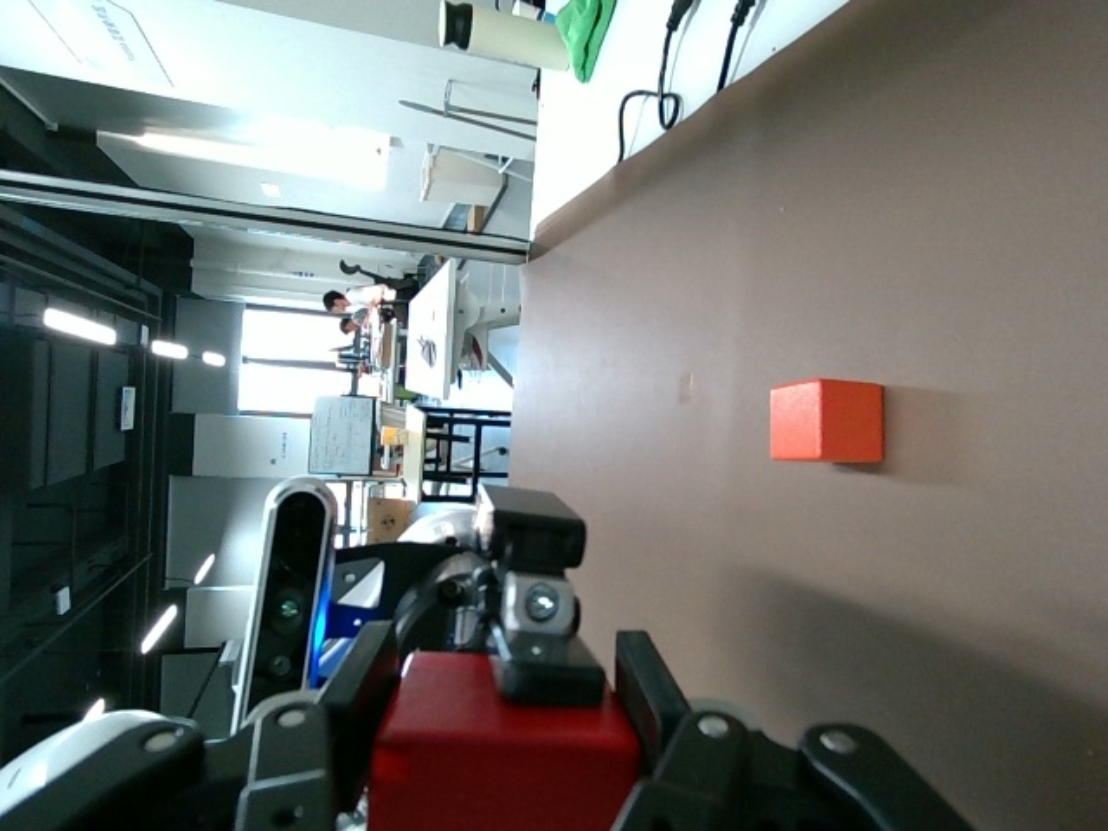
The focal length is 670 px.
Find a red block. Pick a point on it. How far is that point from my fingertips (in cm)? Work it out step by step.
Where the fingertips would meet: pixel (514, 662), depth ~ 16.4 cm
Red block: pixel (824, 419), depth ~ 38.9 cm
Forward = object depth - fingertip depth = 38.9 - 16.4 = 22.5 cm
Right of the fingertips ~ 16.6 cm
Down from the fingertips ~ -5.9 cm
Total distance = sqrt(forward**2 + right**2 + down**2) = sqrt(22.5**2 + 16.6**2 + (-5.9)**2) = 28.6 cm
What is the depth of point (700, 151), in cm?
64.4
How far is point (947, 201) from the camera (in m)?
0.373
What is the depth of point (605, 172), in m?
0.888
